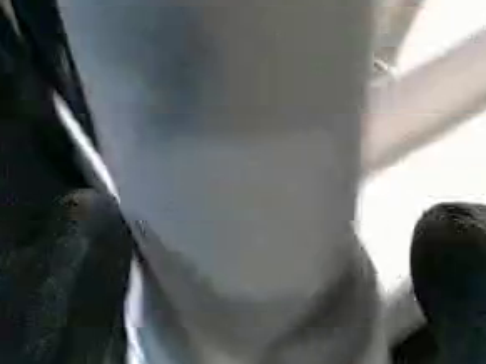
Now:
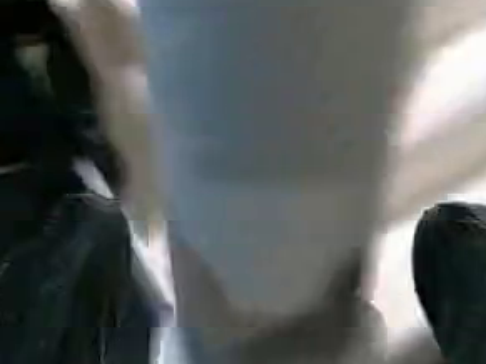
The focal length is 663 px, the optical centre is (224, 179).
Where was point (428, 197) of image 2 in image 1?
[440, 129]
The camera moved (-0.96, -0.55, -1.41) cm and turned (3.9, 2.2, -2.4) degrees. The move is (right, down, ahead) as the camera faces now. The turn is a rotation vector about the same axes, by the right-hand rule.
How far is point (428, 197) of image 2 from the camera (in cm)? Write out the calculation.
Match in image 1: (440, 129)
Lens distortion: small
With the camera's turn undone = (440, 129) rotated by (-3.9, -2.2, 2.4) degrees = (413, 183)
Parallax in x = 413 − 428 = -15 px
Pixels from centre = 413 − 224 = 189 px
Depth = (focal length × move right − pixels from centre × move ahead) / parallax = (663 × (-0.96) − 189 × (-1.41)) / (-15) = (-636.48 − (-266.49)) / (-15) = -369.99 / (-15) = 24.7 cm
